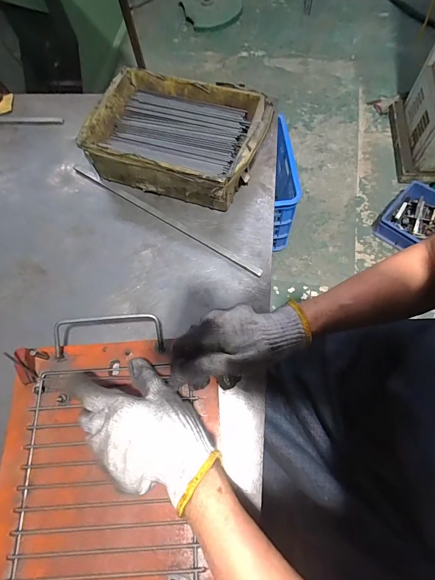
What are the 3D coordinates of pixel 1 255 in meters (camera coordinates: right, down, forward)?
(-0.323, -0.052, 0.474)

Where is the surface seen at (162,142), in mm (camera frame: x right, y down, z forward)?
(-84, -227, 489)

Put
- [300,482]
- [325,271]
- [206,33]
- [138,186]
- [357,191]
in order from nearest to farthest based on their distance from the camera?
[300,482], [138,186], [325,271], [357,191], [206,33]

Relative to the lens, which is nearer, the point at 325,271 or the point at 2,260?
the point at 2,260

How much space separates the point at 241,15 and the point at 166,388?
2299mm

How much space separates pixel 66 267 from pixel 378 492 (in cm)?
49.5

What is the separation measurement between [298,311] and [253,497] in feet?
0.698

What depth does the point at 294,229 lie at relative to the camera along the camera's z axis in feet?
4.137

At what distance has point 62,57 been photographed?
1.579 meters

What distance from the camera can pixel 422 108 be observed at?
4.103 ft

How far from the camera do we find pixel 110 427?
286 millimetres

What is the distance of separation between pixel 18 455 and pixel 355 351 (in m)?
0.445

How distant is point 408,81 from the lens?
1.456m

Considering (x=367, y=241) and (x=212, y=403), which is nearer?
(x=212, y=403)

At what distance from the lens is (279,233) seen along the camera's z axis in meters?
1.138

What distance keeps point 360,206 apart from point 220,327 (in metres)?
1.207

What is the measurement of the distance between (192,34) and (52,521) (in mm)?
2261

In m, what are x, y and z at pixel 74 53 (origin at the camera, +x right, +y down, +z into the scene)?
(-0.760, -1.254, 1.684)

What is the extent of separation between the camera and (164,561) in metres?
0.318

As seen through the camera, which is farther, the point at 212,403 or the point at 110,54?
the point at 110,54

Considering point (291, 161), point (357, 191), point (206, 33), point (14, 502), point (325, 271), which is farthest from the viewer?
point (206, 33)

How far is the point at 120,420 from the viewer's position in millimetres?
285

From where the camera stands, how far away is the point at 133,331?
1.374 ft
